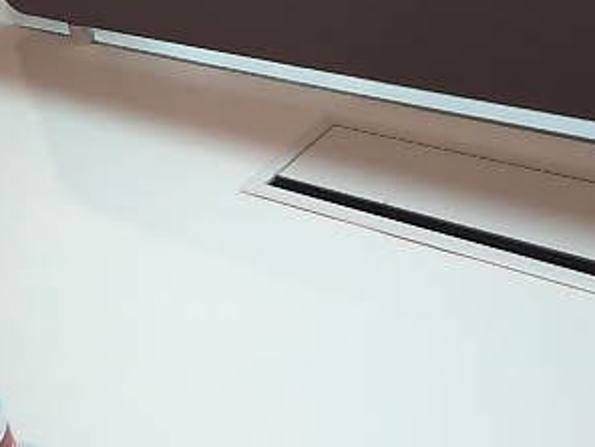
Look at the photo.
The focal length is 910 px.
The range from the camera to the spot at pixel (501, 166) is 64.7 cm.
The real-world distance between the spot at pixel (352, 282) and the spot at pixel (278, 351) is approximately 7.3 cm.
The estimated distance from the spot at pixel (380, 51) to the spot at pixel (250, 156) is 12.5 cm.
